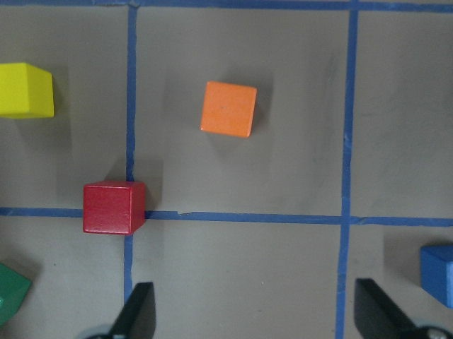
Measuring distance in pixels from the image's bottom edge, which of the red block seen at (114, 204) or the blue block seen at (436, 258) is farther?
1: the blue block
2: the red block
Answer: 2
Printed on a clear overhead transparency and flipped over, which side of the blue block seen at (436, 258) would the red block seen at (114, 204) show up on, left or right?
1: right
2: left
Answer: 1
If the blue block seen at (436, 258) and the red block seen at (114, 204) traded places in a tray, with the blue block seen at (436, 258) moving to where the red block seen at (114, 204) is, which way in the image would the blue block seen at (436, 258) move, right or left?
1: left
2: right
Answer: 1
